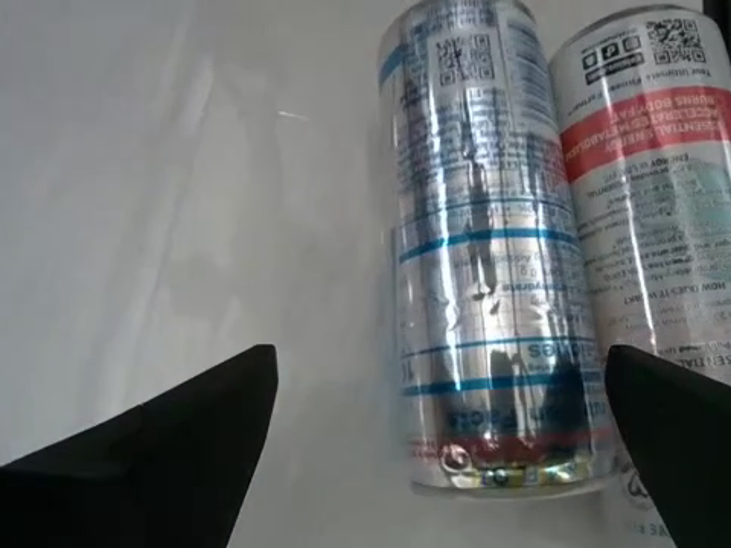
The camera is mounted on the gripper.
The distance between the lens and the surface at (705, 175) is 12.2cm.
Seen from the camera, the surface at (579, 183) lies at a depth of 14.0cm.
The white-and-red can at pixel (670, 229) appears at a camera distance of 12.2cm.
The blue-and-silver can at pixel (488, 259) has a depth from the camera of 11.9cm.
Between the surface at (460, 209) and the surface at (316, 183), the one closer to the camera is the surface at (460, 209).
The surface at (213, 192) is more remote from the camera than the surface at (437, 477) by 5.8cm.
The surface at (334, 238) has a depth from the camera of 17.1cm.
